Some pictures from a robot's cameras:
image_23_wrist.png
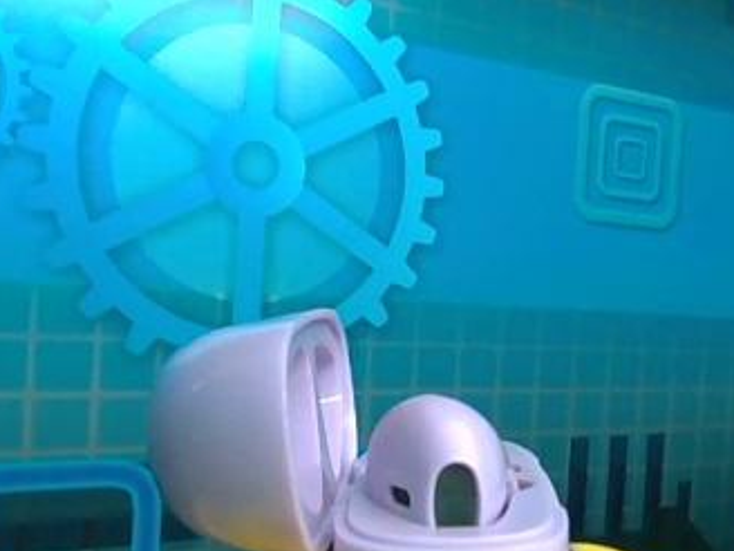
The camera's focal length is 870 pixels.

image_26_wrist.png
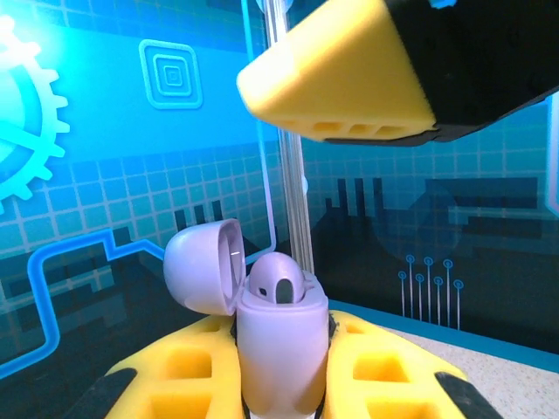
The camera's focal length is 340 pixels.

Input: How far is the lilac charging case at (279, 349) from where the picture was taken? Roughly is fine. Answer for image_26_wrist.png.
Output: 6 cm.
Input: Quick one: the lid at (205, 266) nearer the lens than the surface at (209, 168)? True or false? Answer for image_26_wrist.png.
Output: True.
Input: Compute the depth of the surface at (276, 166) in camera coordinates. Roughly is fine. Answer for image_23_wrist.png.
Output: 60 cm.
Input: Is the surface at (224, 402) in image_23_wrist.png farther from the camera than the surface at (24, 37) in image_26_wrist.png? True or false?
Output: False.
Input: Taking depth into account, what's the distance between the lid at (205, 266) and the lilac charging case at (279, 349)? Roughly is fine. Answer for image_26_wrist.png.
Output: 2 cm.
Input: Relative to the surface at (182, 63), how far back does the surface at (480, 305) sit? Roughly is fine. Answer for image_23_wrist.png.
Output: 10 cm.
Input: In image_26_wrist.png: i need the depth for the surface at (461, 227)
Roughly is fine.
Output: 62 cm.
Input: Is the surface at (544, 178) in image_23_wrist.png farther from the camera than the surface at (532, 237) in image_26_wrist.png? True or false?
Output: True.
